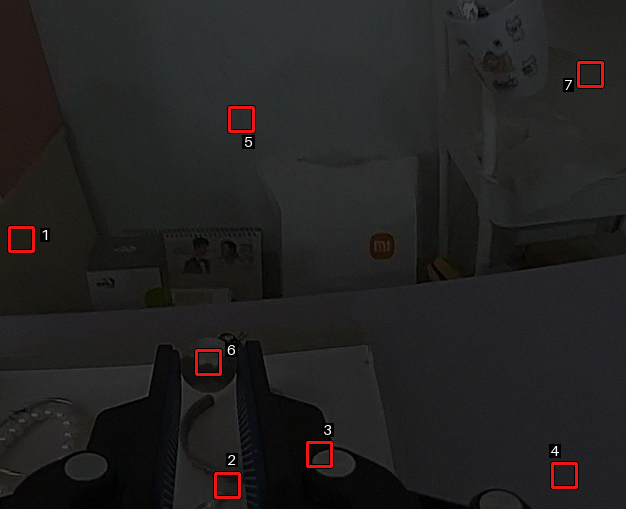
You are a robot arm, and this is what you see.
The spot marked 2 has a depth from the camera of 269 millimeters.
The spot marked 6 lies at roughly 119 millimeters from the camera.
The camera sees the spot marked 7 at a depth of 511 millimeters.
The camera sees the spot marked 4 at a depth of 255 millimeters.
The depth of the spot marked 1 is 618 millimeters.
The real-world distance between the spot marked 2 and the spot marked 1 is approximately 497 millimeters.
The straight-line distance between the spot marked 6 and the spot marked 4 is 231 millimeters.
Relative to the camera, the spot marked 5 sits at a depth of 806 millimeters.
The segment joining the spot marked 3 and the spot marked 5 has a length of 769 millimeters.
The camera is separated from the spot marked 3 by 83 millimeters.
